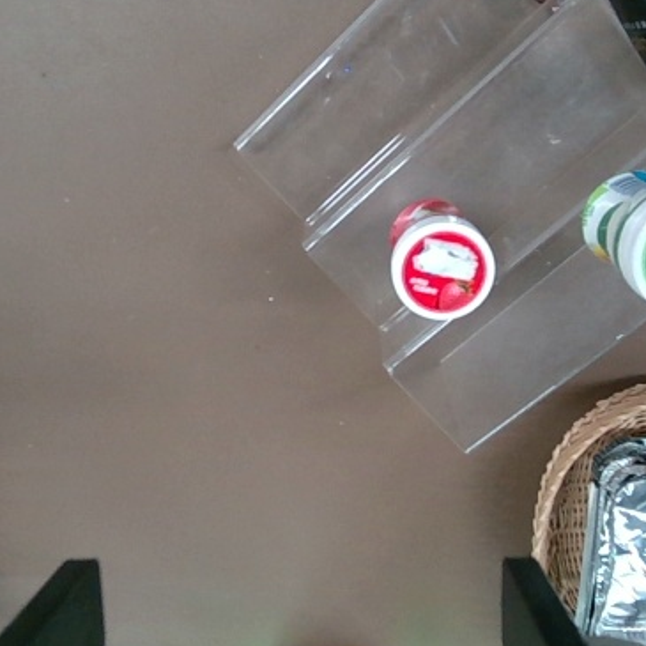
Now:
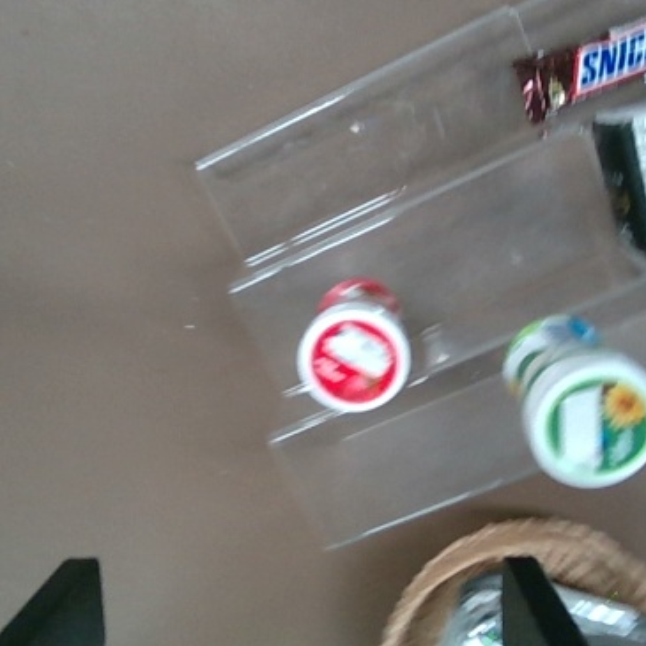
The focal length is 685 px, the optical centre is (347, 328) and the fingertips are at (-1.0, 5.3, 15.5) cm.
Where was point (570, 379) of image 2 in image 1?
out of view
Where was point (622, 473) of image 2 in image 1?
out of view
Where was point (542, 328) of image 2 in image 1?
[610, 186]
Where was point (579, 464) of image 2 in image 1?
out of view
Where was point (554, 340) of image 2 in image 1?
[626, 192]
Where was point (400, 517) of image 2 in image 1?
[524, 406]
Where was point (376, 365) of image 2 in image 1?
[465, 268]
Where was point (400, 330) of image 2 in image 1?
[476, 231]
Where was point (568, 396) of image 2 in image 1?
out of view
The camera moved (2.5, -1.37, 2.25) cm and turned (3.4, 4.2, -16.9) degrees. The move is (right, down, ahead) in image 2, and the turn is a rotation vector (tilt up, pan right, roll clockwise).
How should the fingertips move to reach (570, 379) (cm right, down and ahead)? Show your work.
In image 1: out of view, so can't triangulate
Depth ≈ 27.9 cm
Right of the camera = (x − centre x) × depth / focal length = (570 − 347) × 27.9 / 685 = 9.1 cm
Down from the camera = (y − centre y) × depth / focal length = (379 − 328) × 27.9 / 685 = 2.1 cm
From the fingertips = (right, down, depth) − fingertips = (9.1, 2.1, 27.9) − (-1.0, 5.3, 15.5) = (10.1, -3.2, 12.4) cm
Is that point where the fingertips would close? no
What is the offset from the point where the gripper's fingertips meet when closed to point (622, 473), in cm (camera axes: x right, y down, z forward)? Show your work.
In image 1: out of view, so can't triangulate
Depth ≈ 28.5 cm
Right of the camera = (x − centre x) × depth / focal length = (622 − 347) × 28.5 / 685 = 11.4 cm
Down from the camera = (y − centre y) × depth / focal length = (473 − 328) × 28.5 / 685 = 6.0 cm
From the fingertips = (right, down, depth) − fingertips = (11.4, 6.0, 28.5) − (-1.0, 5.3, 15.5) = (12.4, 0.7, 13.0) cm
Is that point where the fingertips would close? no
